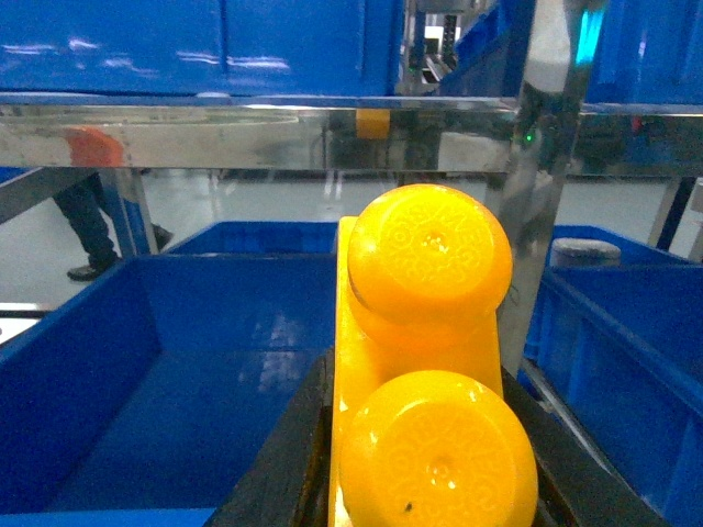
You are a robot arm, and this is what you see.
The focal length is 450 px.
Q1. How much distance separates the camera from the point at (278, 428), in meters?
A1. 0.07 m.

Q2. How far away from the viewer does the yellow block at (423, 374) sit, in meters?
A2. 0.06 m.

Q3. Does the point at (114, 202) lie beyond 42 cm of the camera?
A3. Yes.

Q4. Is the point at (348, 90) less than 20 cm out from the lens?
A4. No.

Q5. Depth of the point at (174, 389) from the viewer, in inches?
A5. 25 in.

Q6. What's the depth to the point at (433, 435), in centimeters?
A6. 6 cm.

